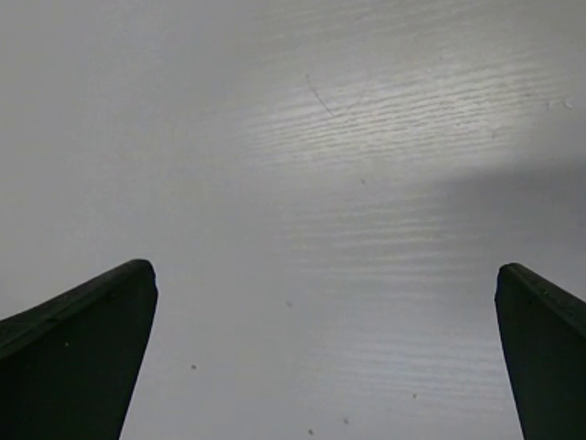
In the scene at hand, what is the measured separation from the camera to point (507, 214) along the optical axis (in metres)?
0.228

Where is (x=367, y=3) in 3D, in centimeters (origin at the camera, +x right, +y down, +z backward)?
(3.0, -8.8, -24.0)

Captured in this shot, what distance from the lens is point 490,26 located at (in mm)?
217

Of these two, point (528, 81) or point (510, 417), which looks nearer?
point (528, 81)

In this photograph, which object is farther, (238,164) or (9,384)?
(238,164)

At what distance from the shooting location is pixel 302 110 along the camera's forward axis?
266 millimetres

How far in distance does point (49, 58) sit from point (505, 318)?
0.298 metres

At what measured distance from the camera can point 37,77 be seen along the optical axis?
0.350m

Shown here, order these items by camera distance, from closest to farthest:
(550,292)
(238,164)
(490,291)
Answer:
(550,292)
(490,291)
(238,164)

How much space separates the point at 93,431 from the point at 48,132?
273mm

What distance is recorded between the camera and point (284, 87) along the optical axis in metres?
0.268

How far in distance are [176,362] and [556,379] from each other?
0.265 metres

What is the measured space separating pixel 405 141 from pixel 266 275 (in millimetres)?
98

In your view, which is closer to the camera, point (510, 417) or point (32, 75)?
point (510, 417)

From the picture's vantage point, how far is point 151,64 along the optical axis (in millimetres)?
305

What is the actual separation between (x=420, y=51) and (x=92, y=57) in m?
0.183

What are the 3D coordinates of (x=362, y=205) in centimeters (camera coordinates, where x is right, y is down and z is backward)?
(3.1, -0.6, -26.0)

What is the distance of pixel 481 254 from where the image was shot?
0.777ft

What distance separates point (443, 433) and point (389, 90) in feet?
0.496

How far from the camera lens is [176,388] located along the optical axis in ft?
1.129

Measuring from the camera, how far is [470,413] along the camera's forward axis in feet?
0.834

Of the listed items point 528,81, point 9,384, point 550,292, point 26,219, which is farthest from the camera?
point 26,219

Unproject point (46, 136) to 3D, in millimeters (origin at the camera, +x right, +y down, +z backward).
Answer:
(-142, -48, -356)
